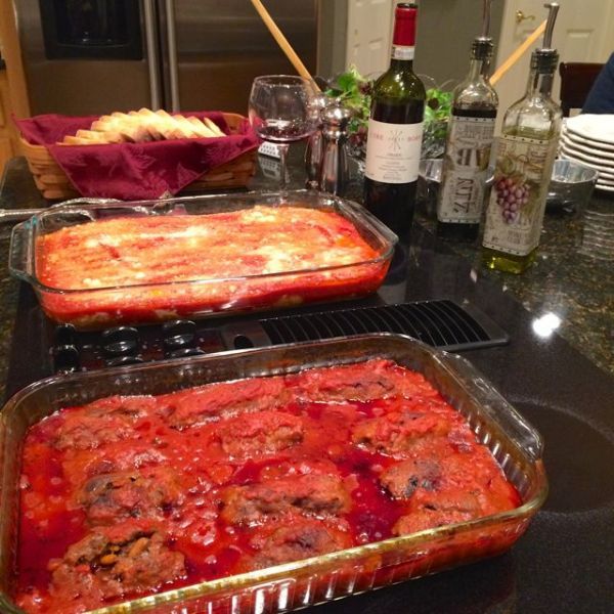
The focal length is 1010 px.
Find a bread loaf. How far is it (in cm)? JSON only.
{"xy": [143, 129], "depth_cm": 126.9}
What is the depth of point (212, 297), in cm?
98.6
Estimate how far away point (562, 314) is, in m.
1.04
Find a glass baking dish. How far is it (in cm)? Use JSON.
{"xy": [196, 289], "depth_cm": 98.4}
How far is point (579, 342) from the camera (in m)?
0.99
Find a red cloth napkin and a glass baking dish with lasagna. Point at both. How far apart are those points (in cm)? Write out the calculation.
Red cloth napkin: at (134, 157), depth ≈ 122.8 cm
Glass baking dish with lasagna: at (198, 255), depth ≈ 105.5 cm
Gap in the image plane ≈ 15.9 cm
Depth gap = 122.8 − 105.5 = 17.3 cm
Distance = √(gap in the image plane² + depth gap²) = √(15.9² + 17.3²) = 23.5 cm
